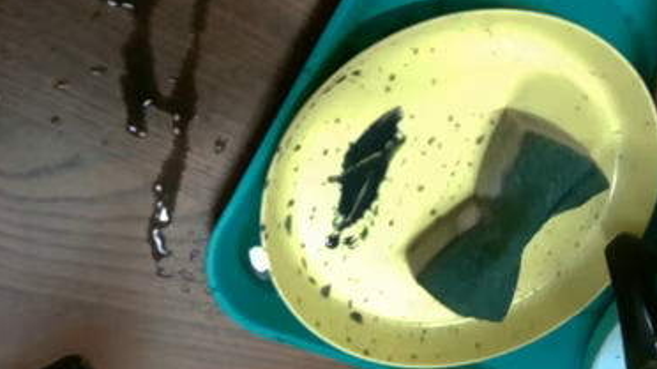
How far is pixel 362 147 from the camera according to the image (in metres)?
0.253

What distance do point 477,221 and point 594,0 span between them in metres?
0.107

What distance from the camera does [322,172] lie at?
257 millimetres

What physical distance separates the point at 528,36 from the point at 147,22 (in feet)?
0.499

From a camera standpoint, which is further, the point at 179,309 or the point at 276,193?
the point at 179,309

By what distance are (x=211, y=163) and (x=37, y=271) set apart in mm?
96

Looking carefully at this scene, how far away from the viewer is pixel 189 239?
270 mm

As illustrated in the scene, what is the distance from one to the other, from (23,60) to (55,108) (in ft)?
0.068

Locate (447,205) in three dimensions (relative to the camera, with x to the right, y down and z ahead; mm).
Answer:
(57, 10, 273)

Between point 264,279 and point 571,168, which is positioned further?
point 264,279

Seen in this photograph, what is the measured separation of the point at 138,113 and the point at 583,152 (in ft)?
0.614

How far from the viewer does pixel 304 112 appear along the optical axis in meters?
0.238

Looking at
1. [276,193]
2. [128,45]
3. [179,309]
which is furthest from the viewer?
[179,309]

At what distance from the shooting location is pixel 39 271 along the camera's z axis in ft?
0.879

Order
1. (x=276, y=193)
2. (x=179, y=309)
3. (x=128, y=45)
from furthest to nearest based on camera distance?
(x=179, y=309) > (x=276, y=193) > (x=128, y=45)

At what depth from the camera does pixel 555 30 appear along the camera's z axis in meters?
0.228

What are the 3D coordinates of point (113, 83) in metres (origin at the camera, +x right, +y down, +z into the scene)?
(-0.084, -0.040, 0.231)

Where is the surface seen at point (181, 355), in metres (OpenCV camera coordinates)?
(-0.076, 0.089, 0.304)

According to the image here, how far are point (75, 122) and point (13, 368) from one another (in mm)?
140

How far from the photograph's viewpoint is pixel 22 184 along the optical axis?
247 mm

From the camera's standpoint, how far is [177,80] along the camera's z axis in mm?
233

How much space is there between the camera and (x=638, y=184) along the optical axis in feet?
0.870

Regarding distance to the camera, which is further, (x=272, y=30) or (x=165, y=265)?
(x=165, y=265)
